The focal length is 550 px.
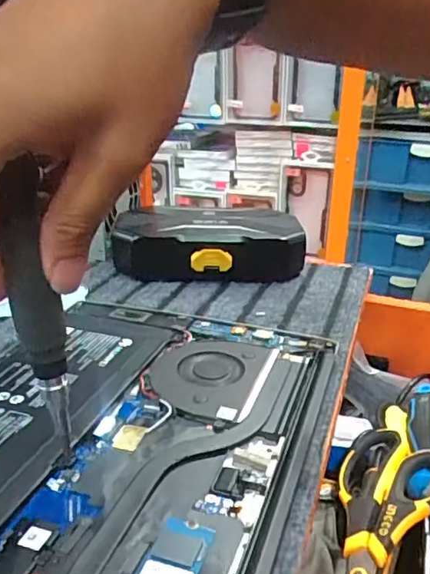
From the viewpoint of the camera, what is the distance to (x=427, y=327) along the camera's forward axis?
54.9 centimetres

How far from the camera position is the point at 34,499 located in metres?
0.244

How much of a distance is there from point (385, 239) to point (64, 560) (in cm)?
213.0

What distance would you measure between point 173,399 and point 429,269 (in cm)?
151.2

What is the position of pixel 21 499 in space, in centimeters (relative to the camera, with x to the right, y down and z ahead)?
(-8.7, 9.5, 24.4)

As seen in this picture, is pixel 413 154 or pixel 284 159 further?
pixel 413 154

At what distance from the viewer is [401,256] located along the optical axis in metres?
2.238

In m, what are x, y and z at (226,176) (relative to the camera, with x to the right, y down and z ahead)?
(0.023, -0.221, 1.106)

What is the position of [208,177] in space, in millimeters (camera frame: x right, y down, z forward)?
(-13, -220, 1107)

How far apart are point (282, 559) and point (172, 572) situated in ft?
0.168

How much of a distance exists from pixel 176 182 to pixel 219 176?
0.088 metres

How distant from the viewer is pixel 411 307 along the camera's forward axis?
0.550 m

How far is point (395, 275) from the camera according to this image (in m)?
2.280

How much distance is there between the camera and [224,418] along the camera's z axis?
0.987ft

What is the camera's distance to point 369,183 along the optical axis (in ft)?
6.634

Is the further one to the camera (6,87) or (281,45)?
(281,45)

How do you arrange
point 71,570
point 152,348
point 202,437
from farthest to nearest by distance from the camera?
point 152,348, point 202,437, point 71,570

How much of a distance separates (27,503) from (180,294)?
0.277 m

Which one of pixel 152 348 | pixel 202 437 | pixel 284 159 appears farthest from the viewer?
pixel 284 159

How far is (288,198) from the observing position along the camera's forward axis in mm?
1045

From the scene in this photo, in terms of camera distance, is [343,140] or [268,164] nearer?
[343,140]

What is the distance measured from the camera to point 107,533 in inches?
8.98

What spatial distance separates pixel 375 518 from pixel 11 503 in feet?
0.782
